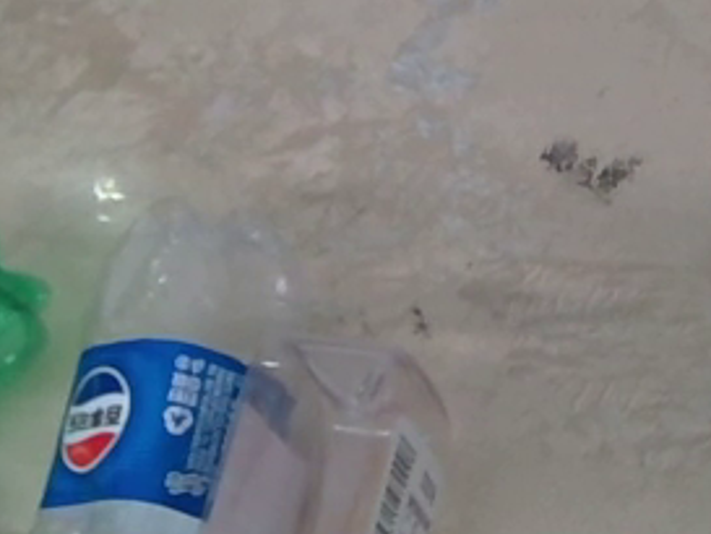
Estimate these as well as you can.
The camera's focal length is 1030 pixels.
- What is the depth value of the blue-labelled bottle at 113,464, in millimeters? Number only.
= 258
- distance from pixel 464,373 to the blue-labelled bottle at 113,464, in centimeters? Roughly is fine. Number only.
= 10
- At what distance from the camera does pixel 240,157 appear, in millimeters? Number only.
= 367
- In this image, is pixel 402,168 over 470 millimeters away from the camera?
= No.
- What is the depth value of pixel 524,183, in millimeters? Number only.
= 329
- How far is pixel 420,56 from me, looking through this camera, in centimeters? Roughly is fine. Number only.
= 37
